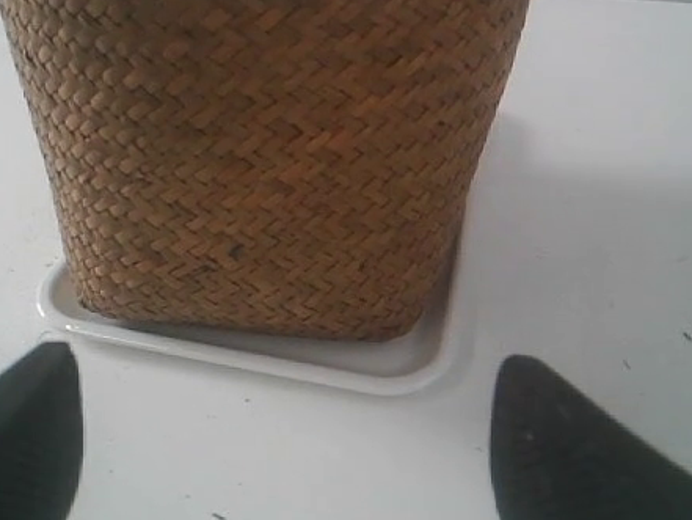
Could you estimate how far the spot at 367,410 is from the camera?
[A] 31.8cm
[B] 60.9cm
A
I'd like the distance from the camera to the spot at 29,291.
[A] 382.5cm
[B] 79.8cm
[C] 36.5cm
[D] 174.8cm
C
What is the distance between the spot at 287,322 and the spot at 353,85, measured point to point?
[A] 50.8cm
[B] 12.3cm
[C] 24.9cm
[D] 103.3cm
B
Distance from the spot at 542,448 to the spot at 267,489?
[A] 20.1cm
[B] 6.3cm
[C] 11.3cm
A
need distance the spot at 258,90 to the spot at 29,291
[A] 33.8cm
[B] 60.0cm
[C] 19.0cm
C
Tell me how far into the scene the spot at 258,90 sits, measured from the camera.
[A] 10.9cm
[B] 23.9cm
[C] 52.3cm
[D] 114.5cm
B
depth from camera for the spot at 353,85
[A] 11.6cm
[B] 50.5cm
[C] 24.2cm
C
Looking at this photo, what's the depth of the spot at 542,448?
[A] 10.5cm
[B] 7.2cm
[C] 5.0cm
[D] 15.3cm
A
